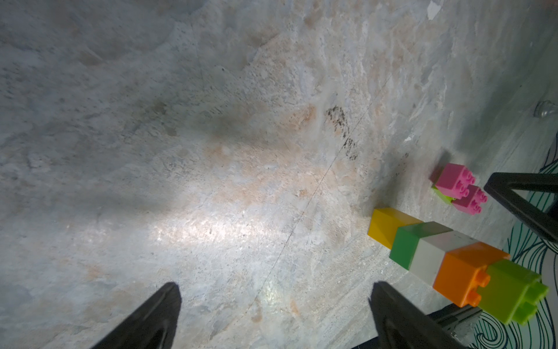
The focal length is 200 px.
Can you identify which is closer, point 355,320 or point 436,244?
point 436,244

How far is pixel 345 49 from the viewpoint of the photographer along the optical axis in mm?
155

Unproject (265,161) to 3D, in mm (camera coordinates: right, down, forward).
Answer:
(-8, -12, 150)

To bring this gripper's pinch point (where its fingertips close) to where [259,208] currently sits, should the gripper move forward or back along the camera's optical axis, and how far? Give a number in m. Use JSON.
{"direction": "forward", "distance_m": 0.063}

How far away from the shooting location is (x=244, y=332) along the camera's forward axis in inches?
7.40

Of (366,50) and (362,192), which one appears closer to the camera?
(366,50)

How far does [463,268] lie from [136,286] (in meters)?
0.233

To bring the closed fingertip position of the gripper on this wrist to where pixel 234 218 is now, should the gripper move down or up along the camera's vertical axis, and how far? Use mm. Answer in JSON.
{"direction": "up", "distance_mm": 22}

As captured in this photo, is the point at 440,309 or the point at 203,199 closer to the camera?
the point at 203,199

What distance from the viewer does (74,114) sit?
0.318 ft

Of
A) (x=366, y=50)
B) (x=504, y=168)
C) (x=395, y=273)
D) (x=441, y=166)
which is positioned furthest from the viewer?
(x=504, y=168)

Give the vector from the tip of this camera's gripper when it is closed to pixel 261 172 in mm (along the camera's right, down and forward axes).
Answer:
(-11, -55, 56)

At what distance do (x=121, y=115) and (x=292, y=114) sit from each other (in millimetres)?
106

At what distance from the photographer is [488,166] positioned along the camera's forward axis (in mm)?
332

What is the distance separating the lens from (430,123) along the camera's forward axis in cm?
23.0

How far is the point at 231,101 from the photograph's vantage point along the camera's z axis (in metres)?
0.128

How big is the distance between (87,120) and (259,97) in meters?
0.095

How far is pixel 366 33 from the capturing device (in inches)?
6.29

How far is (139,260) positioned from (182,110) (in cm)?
9.5

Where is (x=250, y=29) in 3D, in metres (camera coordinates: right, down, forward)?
(-0.015, -0.087, 0.122)

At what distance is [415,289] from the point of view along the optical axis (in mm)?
339

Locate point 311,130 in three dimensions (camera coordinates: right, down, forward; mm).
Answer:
(29, -37, 161)

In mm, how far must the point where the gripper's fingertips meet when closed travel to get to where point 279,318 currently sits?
138

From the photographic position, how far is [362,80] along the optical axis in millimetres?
170

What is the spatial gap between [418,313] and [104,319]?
0.179 metres

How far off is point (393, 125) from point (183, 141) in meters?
0.200

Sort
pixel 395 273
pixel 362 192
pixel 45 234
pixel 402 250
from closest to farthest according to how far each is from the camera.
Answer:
1. pixel 45 234
2. pixel 402 250
3. pixel 362 192
4. pixel 395 273
